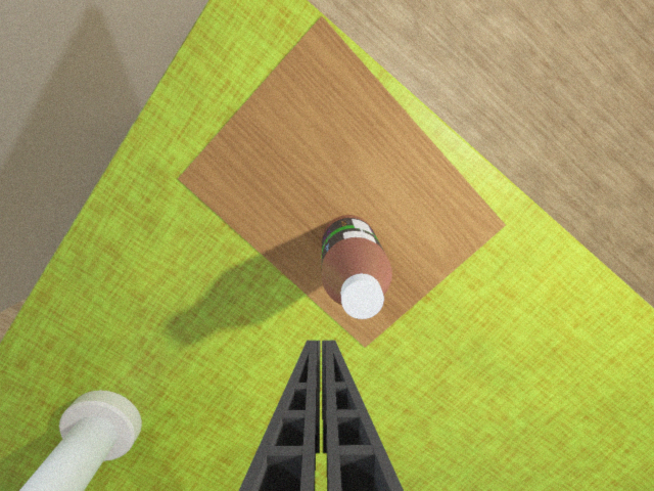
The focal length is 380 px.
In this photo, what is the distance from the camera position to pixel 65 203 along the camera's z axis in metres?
0.980

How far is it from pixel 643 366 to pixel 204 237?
56.0 cm

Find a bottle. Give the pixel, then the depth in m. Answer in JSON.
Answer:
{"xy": [355, 266], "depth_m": 0.287}

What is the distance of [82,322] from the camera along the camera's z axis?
444 mm

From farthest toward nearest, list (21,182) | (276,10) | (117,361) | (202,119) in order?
(21,182) → (117,361) → (202,119) → (276,10)

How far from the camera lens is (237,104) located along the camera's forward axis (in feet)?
1.240

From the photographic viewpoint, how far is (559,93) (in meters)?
1.070

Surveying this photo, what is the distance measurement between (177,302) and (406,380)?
29.4cm

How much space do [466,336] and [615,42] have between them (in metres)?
1.085

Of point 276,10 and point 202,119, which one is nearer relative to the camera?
point 276,10

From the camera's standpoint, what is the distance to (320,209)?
1.335ft

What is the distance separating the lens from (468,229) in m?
0.415

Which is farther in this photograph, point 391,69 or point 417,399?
point 391,69

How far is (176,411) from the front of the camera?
1.578 feet

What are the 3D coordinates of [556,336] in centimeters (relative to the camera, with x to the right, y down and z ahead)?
(28.0, 11.1, 45.7)

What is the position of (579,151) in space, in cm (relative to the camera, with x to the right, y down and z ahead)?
(75.5, -27.8, 111.7)

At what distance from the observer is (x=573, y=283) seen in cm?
43.8

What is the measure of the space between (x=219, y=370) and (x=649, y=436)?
1.890ft
